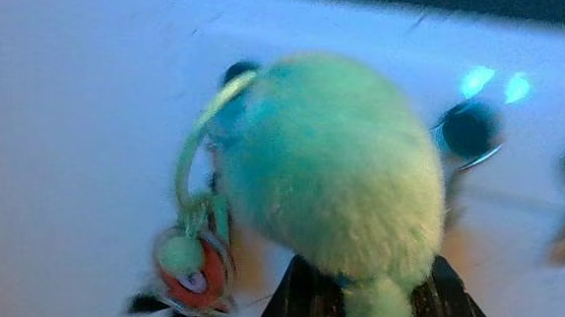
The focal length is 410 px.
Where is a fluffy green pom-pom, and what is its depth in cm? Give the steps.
Position in the image: (181, 257)
Endpoints: (158, 255), (203, 255)
Apparent span = 203 - 158 = 45 px
Real span ≈ 1.3 cm
Depth = focal length × real span / apparent span = 410 × 1.3 / 45 = 11.8 cm
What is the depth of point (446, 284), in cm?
7.9
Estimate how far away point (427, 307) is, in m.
0.075
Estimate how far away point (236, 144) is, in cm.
8.5
